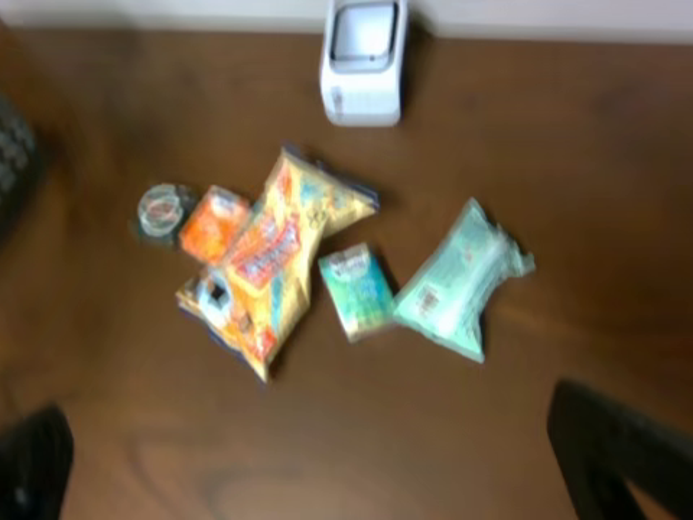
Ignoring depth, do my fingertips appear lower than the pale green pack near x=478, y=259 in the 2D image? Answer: Yes.
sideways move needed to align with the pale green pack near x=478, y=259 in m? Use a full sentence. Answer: Lining my fingers up with the pale green pack near x=478, y=259 takes a sideways move of 0.156 metres right.
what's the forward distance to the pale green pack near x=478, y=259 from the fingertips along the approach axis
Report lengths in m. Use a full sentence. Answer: Only counting the approach direction, the pale green pack near x=478, y=259 is forward of the fingertip plane by 0.297 metres.
